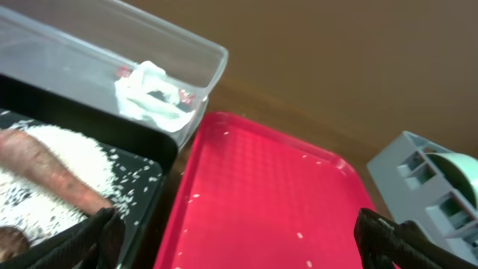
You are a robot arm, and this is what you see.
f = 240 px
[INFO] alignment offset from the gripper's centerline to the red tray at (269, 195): 4.2 cm right and 14.9 cm down
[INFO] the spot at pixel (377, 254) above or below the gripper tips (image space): below
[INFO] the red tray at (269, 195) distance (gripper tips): 24.7 cm
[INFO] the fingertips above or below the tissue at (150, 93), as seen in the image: below
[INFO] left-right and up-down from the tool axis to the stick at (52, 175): 16.4 cm left and 5.3 cm down
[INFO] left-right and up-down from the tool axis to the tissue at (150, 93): 13.2 cm left and 3.0 cm down
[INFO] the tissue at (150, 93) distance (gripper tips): 30.9 cm
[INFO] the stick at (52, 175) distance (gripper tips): 20.0 cm
